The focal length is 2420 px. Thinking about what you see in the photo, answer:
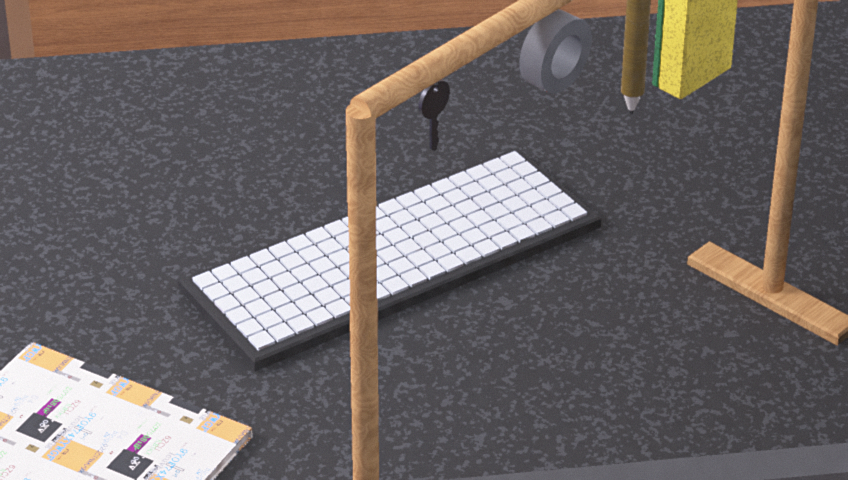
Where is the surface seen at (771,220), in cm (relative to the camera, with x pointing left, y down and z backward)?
(-29.2, -1.6, -203.5)

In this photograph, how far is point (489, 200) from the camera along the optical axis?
2173mm

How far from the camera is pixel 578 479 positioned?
1156mm

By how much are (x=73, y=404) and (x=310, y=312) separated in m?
0.218

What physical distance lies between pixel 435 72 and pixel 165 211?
67.8cm

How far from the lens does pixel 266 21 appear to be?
3.642m

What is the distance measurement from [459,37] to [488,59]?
805 millimetres

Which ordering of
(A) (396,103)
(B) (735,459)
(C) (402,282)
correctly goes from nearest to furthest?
(B) (735,459)
(A) (396,103)
(C) (402,282)

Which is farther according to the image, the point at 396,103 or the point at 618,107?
the point at 618,107

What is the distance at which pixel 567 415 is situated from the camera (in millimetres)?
1972

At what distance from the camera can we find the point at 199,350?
80.08 inches

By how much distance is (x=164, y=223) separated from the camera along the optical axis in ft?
7.126

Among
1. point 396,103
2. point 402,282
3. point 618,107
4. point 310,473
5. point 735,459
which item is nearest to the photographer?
point 735,459

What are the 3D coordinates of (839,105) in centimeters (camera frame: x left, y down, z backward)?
(-39.8, -12.9, -232.3)

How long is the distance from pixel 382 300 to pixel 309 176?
209 millimetres

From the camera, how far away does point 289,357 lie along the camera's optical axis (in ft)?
6.652

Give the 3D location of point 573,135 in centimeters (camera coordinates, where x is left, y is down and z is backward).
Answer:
(-14.1, -9.8, -228.2)

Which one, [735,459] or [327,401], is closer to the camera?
[735,459]

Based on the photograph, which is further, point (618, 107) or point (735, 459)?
point (618, 107)

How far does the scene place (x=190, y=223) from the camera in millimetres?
2172

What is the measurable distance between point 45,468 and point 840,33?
963 mm

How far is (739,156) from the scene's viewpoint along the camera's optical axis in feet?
7.403

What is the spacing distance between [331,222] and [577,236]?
219 mm
